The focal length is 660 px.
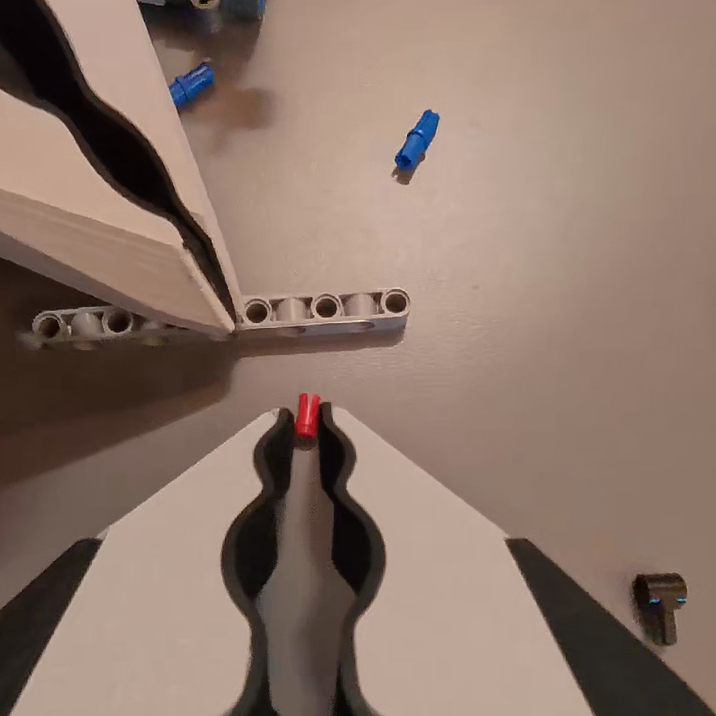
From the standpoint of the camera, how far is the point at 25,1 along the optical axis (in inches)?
4.63

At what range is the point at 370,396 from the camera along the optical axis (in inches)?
6.26

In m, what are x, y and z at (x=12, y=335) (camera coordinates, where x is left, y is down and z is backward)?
(0.085, -0.005, -0.158)

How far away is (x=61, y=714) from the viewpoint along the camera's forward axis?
6.1 centimetres

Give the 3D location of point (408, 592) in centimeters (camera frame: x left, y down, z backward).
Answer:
(-0.6, 3.1, -8.2)

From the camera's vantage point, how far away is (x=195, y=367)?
15.8 centimetres

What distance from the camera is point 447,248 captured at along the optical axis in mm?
172

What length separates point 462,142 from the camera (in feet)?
0.593

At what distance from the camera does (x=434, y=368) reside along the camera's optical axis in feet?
0.531

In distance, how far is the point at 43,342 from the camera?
0.153 metres

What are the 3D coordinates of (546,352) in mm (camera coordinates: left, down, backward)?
(-44, 0, -165)

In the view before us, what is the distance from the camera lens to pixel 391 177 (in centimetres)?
17.7
